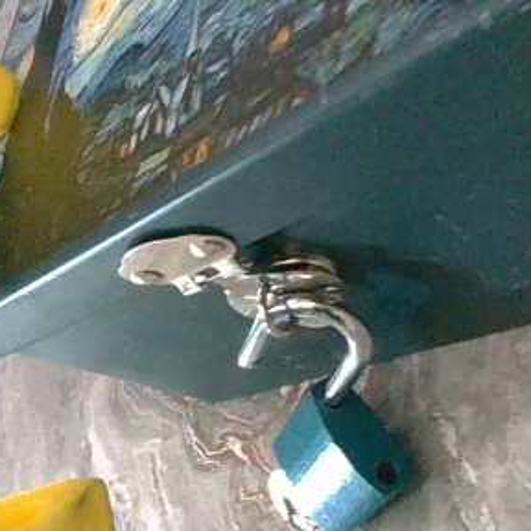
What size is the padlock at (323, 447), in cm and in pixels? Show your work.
Real span ~ 2.4 cm
Endpoints: (295, 411), (375, 513)
Span in pixels = sqrt((375 - 295)**2 + (513 - 411)**2) = 130 px
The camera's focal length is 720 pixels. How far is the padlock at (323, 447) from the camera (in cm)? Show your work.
Depth = focal length * real span / span in pixels = 720 * 2.4 / 130 = 13.3 cm
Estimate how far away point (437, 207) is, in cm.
9.8
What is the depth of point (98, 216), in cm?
10.9
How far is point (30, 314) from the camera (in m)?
0.133
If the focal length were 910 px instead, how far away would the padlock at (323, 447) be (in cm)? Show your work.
Depth = focal length * real span / span in pixels = 910 * 2.4 / 130 = 16.8 cm
